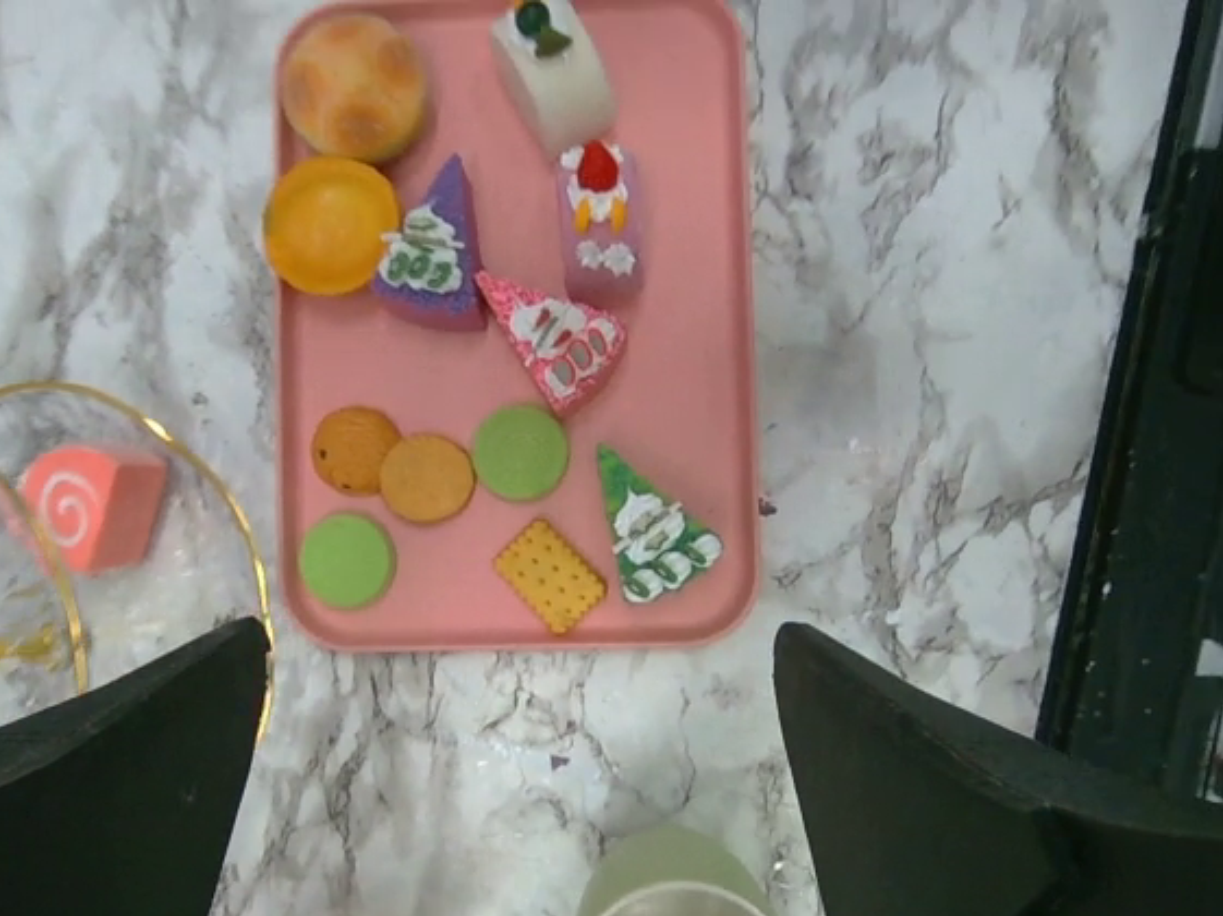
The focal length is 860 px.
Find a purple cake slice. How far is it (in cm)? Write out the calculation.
Location: (430, 262)
Opposite edges: (386, 249), (477, 242)
Size in pixels = sqrt((477 - 386)^2 + (249 - 242)^2) = 91 px
True size ≈ 4.0 cm
Depth = focal length * true size / size in pixels = 860 * 4.0 / 91 = 37.8 cm
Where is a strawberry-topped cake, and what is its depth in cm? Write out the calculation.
Location: (600, 190)
Opposite edges: (596, 140), (606, 303)
Size in pixels = sqrt((606 - 596)^2 + (303 - 140)^2) = 163 px
True size ≈ 6.7 cm
Depth = focal length * true size / size in pixels = 860 * 6.7 / 163 = 35.3 cm
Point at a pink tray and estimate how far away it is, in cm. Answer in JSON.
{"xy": [676, 413], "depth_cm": 39.8}
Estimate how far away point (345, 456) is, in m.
0.40
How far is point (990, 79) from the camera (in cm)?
39.5
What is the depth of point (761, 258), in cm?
40.0
